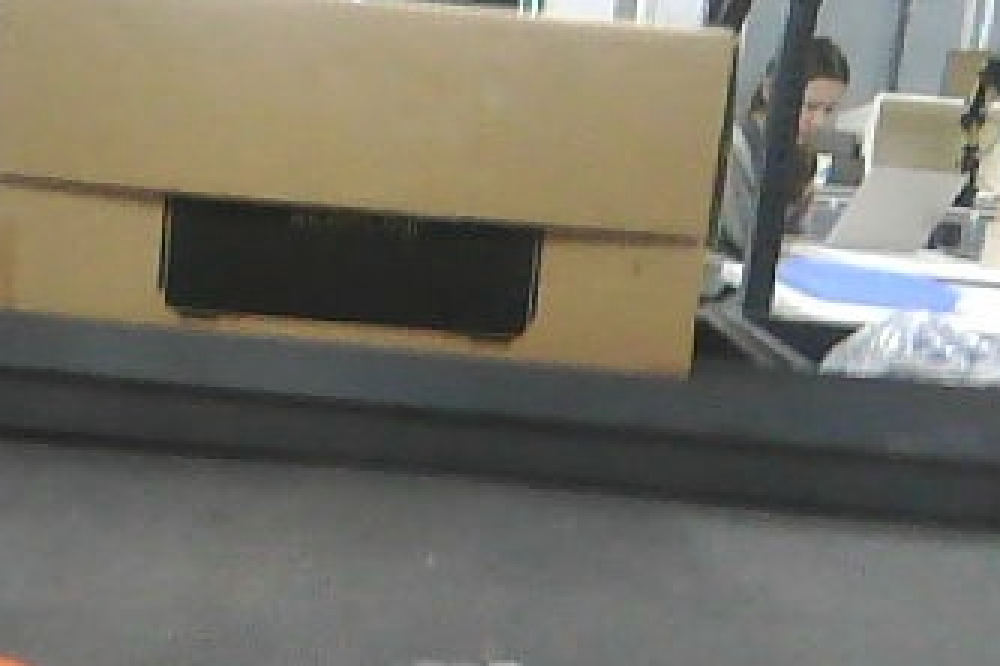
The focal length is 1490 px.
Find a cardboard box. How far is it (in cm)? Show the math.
Location: (151, 109)
Endpoints: (337, 334), (367, 5)
Size in pixels = sqrt((367 - 337)^2 + (334 - 5)^2) = 330 px
Actual size: about 20.8 cm
Depth = focal length * actual size / size in pixels = 1490 * 20.8 / 330 = 93.9 cm
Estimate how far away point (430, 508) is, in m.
0.874
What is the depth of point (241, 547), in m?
0.782
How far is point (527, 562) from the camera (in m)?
0.798
